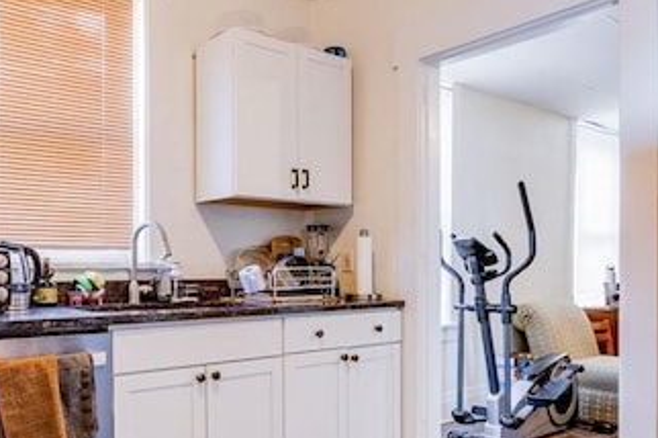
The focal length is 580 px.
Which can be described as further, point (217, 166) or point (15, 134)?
point (217, 166)

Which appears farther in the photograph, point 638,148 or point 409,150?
point 409,150

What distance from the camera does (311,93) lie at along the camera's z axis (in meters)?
3.19

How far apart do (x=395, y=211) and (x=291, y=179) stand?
0.56 metres

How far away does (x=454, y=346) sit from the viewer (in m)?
4.75

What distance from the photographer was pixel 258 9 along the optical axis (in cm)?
341

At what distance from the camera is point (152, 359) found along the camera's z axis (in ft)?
6.53

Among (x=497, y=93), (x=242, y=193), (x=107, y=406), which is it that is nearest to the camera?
(x=107, y=406)

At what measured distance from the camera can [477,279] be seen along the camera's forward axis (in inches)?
162

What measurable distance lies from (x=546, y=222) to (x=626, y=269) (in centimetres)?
365

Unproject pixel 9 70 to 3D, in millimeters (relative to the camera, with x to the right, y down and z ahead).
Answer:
(-1381, -648, 2397)

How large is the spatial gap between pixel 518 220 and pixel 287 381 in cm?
364

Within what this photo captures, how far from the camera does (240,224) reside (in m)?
3.19

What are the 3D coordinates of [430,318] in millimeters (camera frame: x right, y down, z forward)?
(483, 509, 3050)

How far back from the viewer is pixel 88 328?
182cm

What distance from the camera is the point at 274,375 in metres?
2.41

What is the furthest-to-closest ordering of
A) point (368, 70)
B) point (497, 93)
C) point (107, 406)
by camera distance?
point (497, 93), point (368, 70), point (107, 406)

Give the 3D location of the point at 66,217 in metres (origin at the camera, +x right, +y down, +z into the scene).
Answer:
(-1.19, -0.01, 2.50)

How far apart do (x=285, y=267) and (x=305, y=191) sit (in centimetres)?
43

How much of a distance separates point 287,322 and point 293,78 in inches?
51.4

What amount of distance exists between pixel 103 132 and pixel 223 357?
126 cm

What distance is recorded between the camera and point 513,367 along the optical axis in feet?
14.8
